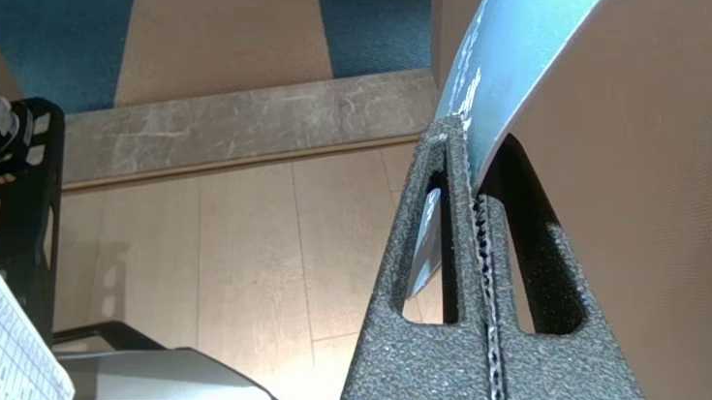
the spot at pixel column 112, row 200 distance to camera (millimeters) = 1368
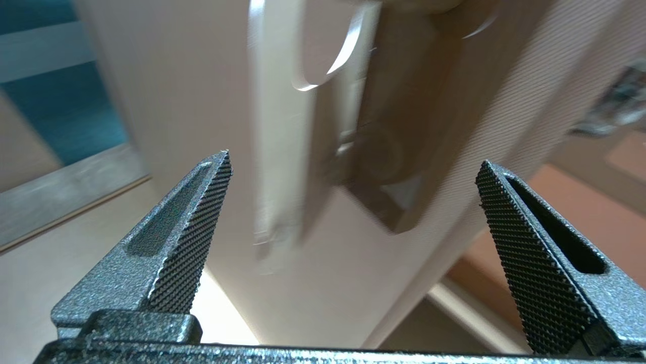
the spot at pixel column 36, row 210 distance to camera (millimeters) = 1109
